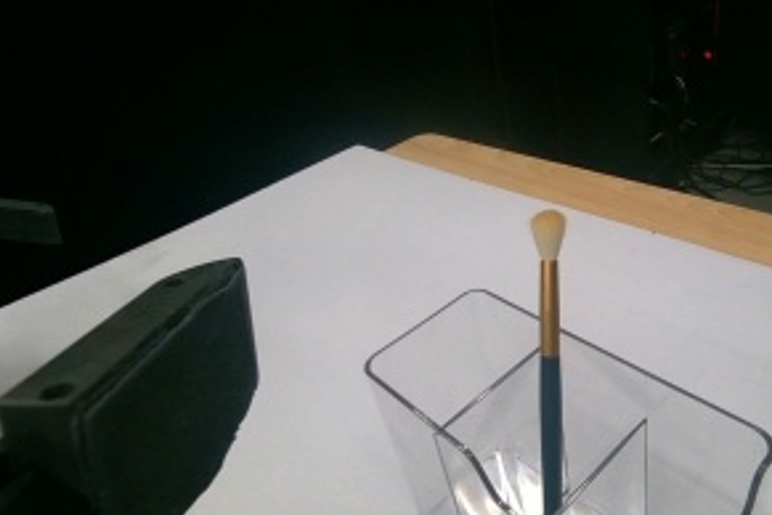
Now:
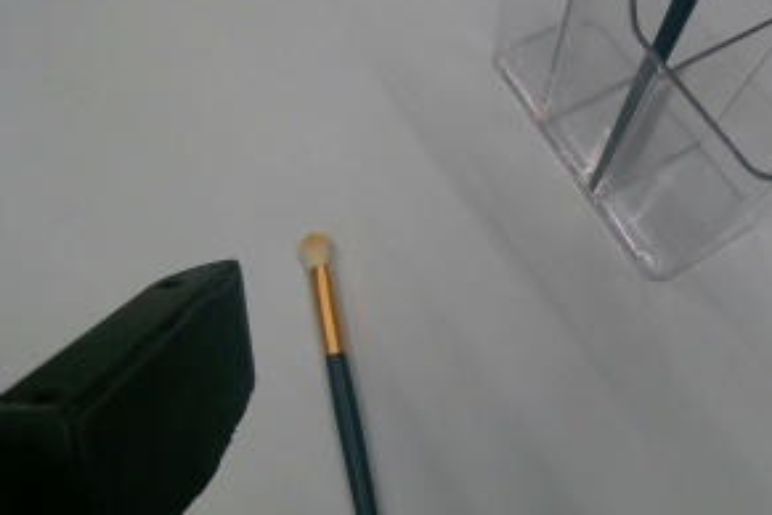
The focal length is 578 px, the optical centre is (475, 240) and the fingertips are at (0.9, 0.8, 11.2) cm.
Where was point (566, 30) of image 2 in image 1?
[457, 503]
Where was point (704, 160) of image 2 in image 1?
out of view
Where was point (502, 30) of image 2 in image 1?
[418, 504]
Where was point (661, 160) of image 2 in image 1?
out of view
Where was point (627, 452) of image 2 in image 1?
out of view
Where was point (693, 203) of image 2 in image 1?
out of view
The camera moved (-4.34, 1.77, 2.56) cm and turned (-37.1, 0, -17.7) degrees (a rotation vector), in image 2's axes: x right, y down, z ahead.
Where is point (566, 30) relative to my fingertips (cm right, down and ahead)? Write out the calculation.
In image 1: (457, 503)
Lens distortion: small
Corrected for the turn = (457, 503) rotated by (37.1, 0, 17.7) degrees = (441, 99)
Disparity in x = 441 - 566 = -125 px
Pixels from centre = 441 - 475 = -34 px
Depth = (focal length * move right - pixels from centre * move ahead) / disparity = (578 * (-4.34) - (-34) * 2.56) / (-125) = (-2508.52 - (-87.04)) / (-125) = -2421.48 / (-125) = 19.4 cm
Right of the camera = (x - centre x) * depth / focal length = (566 - 475) * 19.4 / 578 = 3.1 cm
Down from the camera = (y - centre y) * depth / focal length = (30 - 240) * 19.4 / 578 = -7.0 cm
From the fingertips = (right, down, depth) - fingertips = (3.1, -7.0, 19.4) - (0.9, 0.8, 11.2) = (2.2, -7.8, 8.2) cm
Would closing now pinch that exact spot? no
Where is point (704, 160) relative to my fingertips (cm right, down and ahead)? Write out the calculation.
In image 1: out of view, so can't triangulate
Depth by eye: about 16.0 cm
Right of the camera = (x - centre x) * depth / focal length = (704 - 475) * 16.0 / 578 = 6.3 cm
Down from the camera = (y - centre y) * depth / focal length = (160 - 240) * 16.0 / 578 = -2.2 cm
From the fingertips = (right, down, depth) - fingertips = (6.3, -2.2, 16.0) - (0.9, 0.8, 11.2) = (5.4, -3.0, 4.8) cm
Would closing now pinch that exact spot? no
